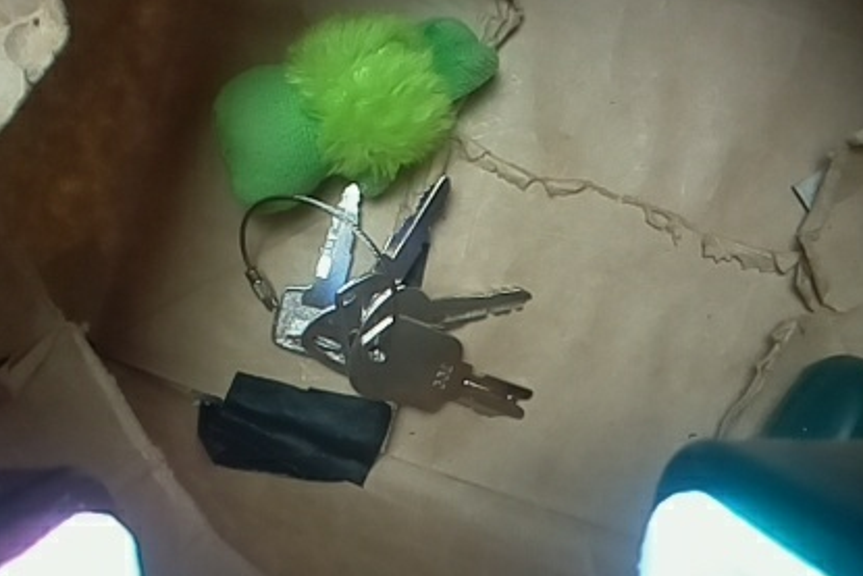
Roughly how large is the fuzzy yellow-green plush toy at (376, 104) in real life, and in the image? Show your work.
True span ≈ 6.6 cm
Edge pixels: (214, 117), (465, 97)
Span in pixels = sqrt((465 - 214)^2 + (117 - 97)^2) = 252 px
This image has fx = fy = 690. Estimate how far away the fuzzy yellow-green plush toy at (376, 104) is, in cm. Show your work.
Distance = focal length * true span / span in pixels = 690 * 6.6 / 252 = 18.1 cm
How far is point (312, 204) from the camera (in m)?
0.20
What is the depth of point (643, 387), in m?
0.19
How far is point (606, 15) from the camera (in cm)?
19.1
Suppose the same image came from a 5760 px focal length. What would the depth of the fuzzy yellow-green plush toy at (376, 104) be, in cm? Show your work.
Distance = focal length * true span / span in pixels = 5760 * 6.6 / 252 = 150.9 cm
